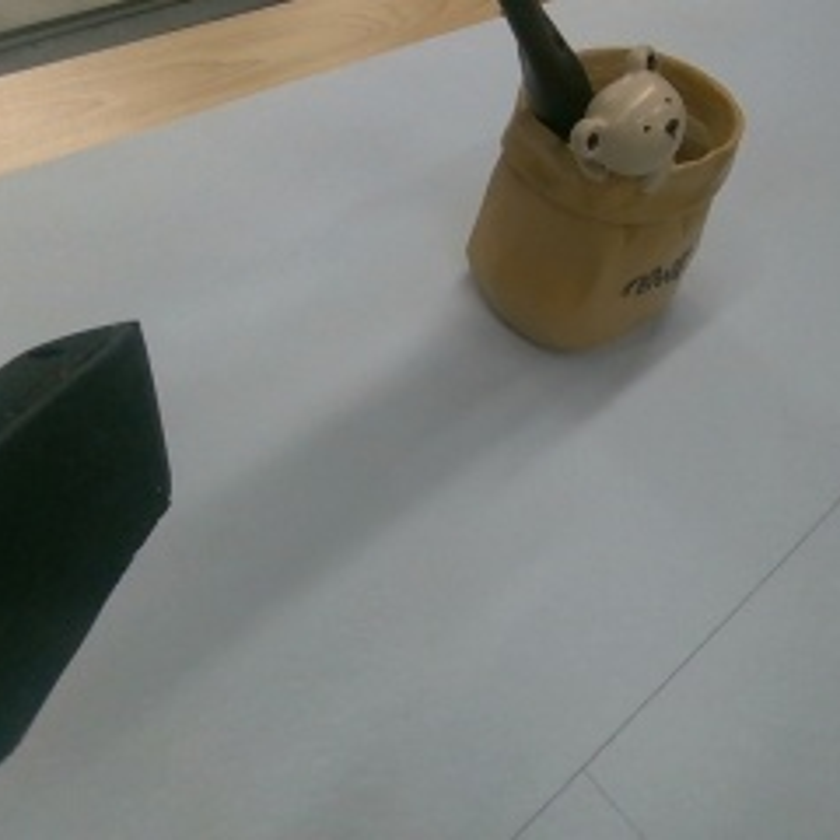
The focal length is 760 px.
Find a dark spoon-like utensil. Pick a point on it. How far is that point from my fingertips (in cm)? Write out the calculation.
Where the fingertips would meet: pixel (527, 387), depth ≈ 10.8 cm
Dark spoon-like utensil: pixel (544, 61), depth ≈ 20.6 cm
Forward = object depth − fingertip depth = 20.6 − 10.8 = 9.8 cm
Right of the fingertips ≈ 0.9 cm
Down from the fingertips ≈ -9.3 cm
Straight-line distance = √(forward² + right² + down²) = √(9.8² + 0.9² + (-9.3)²) = 13.5 cm
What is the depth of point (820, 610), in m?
0.235
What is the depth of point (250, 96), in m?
0.347
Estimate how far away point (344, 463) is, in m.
0.240
